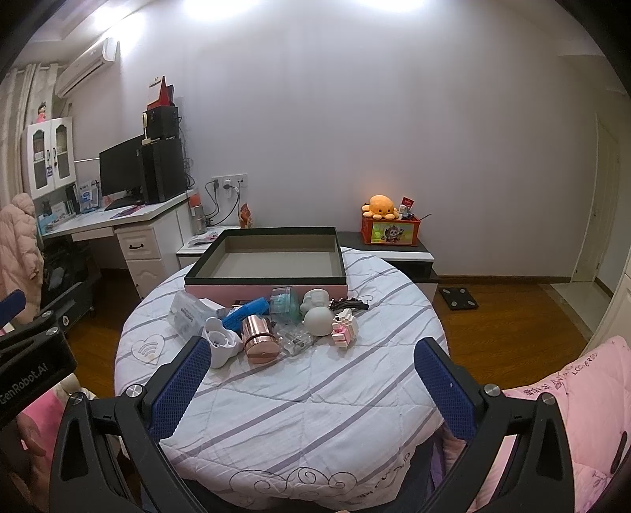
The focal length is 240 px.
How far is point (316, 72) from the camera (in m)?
1.088
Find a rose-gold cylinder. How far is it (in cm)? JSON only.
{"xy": [258, 339], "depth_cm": 29.7}
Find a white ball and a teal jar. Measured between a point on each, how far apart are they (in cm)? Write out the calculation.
White ball: at (320, 322), depth ≈ 34.1 cm
Teal jar: at (284, 306), depth ≈ 34.4 cm
Difference across the image ≈ 5.5 cm
Depth difference = 34.4 - 34.1 = 0.3 cm
Distance = sqrt(difference across the image^2 + depth difference^2) = sqrt(5.5^2 + 0.3^2) = 5.5 cm
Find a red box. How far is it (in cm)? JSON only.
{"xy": [391, 231], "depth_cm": 134.1}
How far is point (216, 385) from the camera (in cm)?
26.8
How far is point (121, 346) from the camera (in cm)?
30.4
